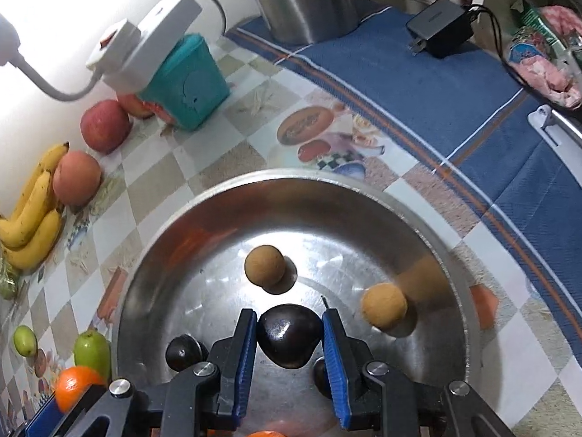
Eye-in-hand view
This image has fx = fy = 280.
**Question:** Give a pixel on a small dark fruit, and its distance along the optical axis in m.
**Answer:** (184, 353), 0.164 meters

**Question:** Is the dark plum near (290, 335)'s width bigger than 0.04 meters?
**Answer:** no

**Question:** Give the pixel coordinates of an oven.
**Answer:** I'd need a view that shows the oven, and this one doesn't.

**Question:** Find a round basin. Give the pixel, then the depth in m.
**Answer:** (143, 270), 0.186 meters

